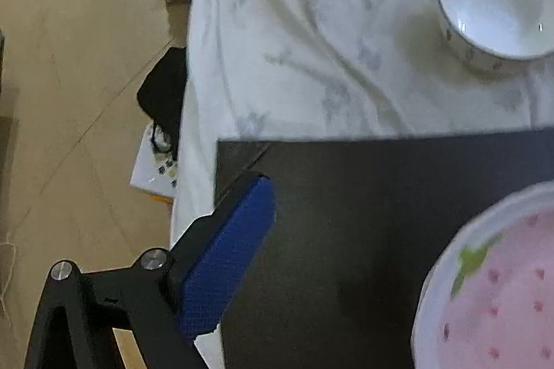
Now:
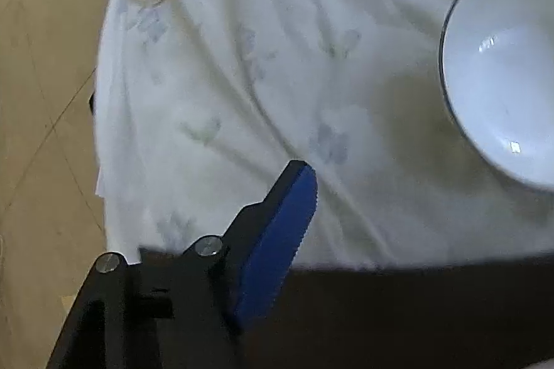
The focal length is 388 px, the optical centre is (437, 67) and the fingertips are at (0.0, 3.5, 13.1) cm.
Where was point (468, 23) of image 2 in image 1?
out of view
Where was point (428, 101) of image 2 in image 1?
[431, 32]
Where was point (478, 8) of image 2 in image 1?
out of view
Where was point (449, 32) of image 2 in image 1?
out of view
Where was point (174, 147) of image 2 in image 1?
[255, 68]
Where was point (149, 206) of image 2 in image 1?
[231, 109]
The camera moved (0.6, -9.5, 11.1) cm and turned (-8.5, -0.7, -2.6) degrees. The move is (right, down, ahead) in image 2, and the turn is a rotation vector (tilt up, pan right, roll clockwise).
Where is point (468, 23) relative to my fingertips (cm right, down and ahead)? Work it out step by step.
Match in image 1: out of view, so can't triangulate
Depth ≈ 18.3 cm
Right of the camera = (x - centre x) · depth / focal length = (468 - 437) · 18.3 / 388 = 1.5 cm
Down from the camera = (y - centre y) · depth / focal length = (23 - 67) · 18.3 / 388 = -2.1 cm
From the fingertips = (right, down, depth) - fingertips = (1.5, -2.1, 18.3) - (0.0, 3.5, 13.1) = (1.5, -5.6, 5.2) cm
Between the fingers? no
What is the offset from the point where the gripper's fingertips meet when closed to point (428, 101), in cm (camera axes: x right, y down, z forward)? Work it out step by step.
Match in image 1: (431, 32)
Lens distortion: small
Without the rotation = (431, 32) rotated by (8.5, 0.7, 2.6) degrees = (439, -27)
Shift in y = -27 - 101 = -128 px
Pixels from centre = -27 - 67 = -94 px
Depth = (focal length · move down - pixels from centre · move ahead) / shift = (388 · (-9.5) - (-94) · 11.1) / (-128) = (-3686 - (-1043.4)) / (-128) = -2642.6 / (-128) = 20.6 cm
Right of the camera = (x - centre x) · depth / focal length = (428 - 437) · 20.6 / 388 = -0.5 cm
Down from the camera = (y - centre y) · depth / focal length = (101 - 67) · 20.6 / 388 = 1.8 cm
From the fingertips = (right, down, depth) - fingertips = (-0.5, 1.8, 20.6) - (0.0, 3.5, 13.1) = (-0.5, -1.7, 7.5) cm
Between the fingers? no
